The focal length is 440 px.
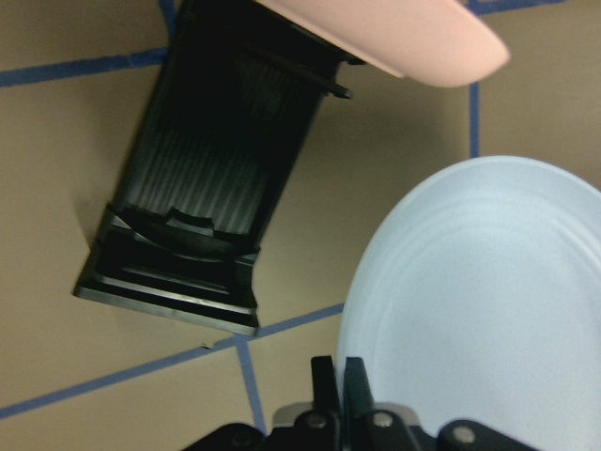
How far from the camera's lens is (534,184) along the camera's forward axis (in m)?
0.22

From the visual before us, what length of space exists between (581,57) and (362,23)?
358 millimetres

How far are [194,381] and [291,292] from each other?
113 mm

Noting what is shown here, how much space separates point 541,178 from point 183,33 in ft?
0.76

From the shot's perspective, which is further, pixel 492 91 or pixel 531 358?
pixel 492 91

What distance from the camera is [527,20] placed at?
37.7 cm

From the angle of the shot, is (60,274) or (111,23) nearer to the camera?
(111,23)

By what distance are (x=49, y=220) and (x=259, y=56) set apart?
184mm

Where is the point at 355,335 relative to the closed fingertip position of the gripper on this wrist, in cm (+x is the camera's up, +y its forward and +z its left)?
(0.7, 4.1, -1.2)

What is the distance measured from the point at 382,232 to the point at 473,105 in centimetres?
24.7

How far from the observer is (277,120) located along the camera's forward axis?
0.32m

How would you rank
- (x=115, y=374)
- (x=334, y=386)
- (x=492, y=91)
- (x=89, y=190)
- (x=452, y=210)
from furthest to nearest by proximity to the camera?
(x=492, y=91), (x=115, y=374), (x=89, y=190), (x=452, y=210), (x=334, y=386)

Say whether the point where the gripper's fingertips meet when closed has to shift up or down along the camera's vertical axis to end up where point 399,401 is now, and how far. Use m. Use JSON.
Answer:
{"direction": "down", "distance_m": 0.026}

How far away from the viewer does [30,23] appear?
26.9 cm

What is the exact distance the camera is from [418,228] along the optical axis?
0.21 metres

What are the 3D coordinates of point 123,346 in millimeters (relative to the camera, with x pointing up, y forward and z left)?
(-95, 346, 143)

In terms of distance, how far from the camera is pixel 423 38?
0.533ft

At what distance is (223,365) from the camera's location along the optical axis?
15.01 inches

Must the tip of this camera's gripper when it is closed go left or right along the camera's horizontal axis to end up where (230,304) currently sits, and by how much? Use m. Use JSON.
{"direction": "left", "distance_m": 0.063}

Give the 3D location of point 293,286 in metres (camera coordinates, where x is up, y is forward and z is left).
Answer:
(-0.051, 0.380, 0.008)

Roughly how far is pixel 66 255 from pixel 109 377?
109 mm

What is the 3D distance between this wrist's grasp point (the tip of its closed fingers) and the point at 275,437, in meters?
0.05

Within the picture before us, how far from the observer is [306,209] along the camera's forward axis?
0.36 meters

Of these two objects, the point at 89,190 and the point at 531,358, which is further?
the point at 89,190

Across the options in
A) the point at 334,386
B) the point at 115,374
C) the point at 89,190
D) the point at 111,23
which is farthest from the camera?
the point at 115,374

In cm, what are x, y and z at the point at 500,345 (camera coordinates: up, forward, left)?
(-6.1, 22.6, -10.3)

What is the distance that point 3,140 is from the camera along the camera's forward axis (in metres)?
0.28
